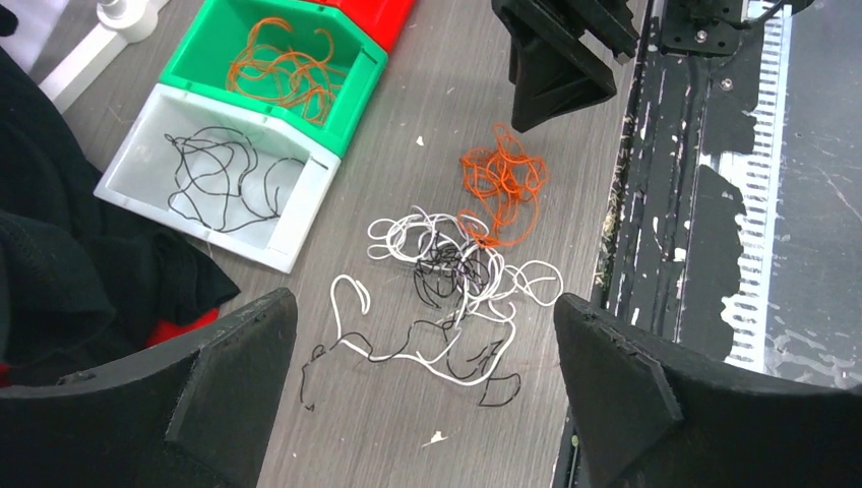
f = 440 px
Prompt: Sliding the white bin at pixel column 217, row 170 straight sideways out of the frame, which way is the longer trip, left or right?
Response: right

Prompt: Would you be wrong to say the white bin at pixel column 217, row 170 is in neither the centre nor the left of the picture?
Response: yes

